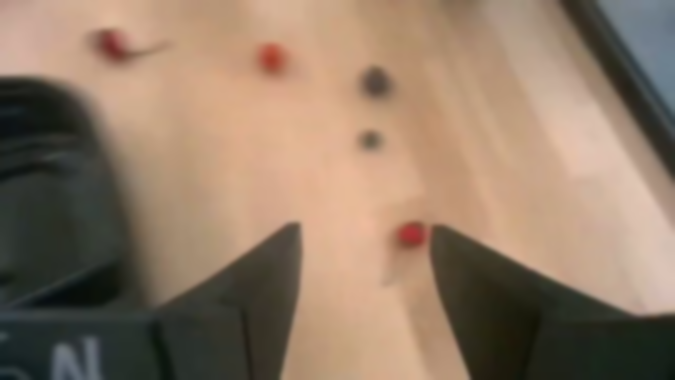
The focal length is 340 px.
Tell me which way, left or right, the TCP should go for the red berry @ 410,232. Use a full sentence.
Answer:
The red berry @ 410,232 lies to the gripper's right.
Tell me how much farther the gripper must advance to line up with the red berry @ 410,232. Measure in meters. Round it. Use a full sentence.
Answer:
Measured along the approach axis, the fingertips are short of the red berry @ 410,232 by 0.13 m.
